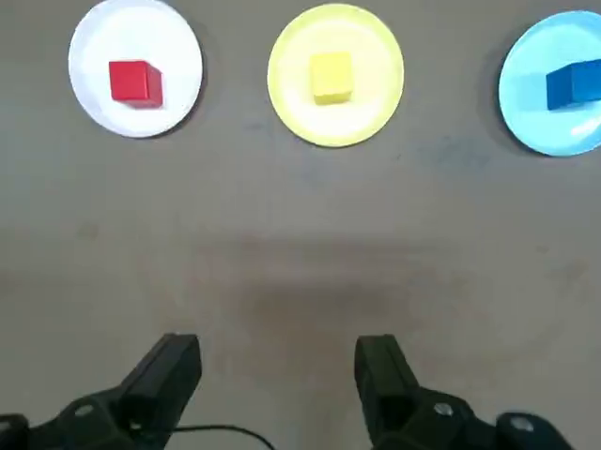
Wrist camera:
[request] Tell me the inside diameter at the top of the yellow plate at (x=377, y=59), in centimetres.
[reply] 17.1
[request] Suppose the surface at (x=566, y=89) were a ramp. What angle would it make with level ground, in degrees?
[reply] 90
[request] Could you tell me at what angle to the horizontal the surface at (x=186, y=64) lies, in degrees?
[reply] 17
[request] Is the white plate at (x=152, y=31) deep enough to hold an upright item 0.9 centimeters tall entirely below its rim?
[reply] Yes
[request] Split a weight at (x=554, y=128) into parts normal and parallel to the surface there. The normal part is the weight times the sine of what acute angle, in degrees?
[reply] 88
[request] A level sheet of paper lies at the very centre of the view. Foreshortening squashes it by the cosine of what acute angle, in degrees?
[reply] 8
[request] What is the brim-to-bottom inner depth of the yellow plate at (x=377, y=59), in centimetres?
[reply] 1.1
